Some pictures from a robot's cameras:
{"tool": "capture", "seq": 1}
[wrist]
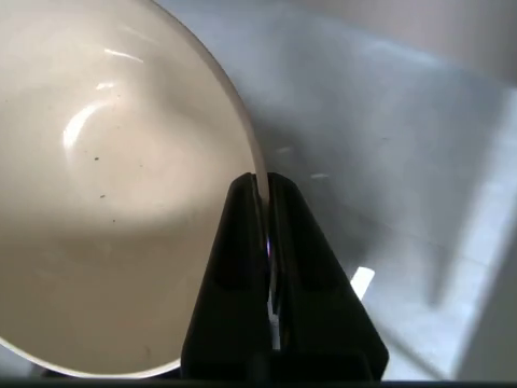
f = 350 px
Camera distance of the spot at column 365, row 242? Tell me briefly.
Somewhere near 642 millimeters.
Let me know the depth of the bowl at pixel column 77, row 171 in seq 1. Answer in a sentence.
The camera is 177 millimeters from the bowl at pixel column 77, row 171 in seq 1.
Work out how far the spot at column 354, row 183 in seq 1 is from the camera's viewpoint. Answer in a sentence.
The depth is 621 millimeters.
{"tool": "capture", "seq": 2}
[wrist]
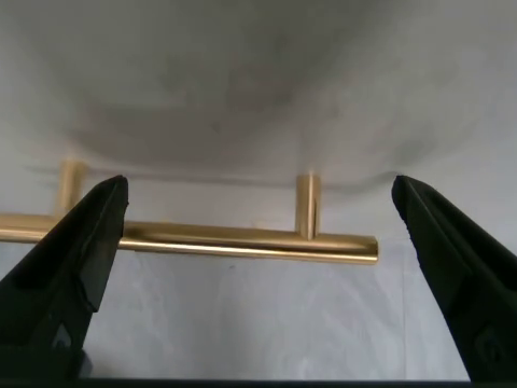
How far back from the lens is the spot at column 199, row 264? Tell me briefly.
Roughly 553 millimeters.
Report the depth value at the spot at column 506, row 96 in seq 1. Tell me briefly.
Around 558 millimeters.
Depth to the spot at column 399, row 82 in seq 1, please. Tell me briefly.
About 577 millimeters.
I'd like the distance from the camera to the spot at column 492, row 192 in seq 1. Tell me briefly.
Somewhere near 595 millimeters.
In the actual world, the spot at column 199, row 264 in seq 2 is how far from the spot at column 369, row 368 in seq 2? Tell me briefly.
304 millimeters
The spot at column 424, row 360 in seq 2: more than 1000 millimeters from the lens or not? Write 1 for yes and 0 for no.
0
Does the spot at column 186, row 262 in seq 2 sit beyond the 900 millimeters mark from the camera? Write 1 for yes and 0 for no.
0
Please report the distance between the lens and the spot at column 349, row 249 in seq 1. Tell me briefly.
Somewhere near 648 millimeters.
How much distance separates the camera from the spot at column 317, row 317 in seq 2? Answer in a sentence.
That's 551 millimeters.
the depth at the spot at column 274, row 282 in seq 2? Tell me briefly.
Around 557 millimeters.
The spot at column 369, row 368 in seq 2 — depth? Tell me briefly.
541 millimeters.
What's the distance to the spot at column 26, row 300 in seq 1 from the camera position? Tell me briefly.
Maybe 158 millimeters.
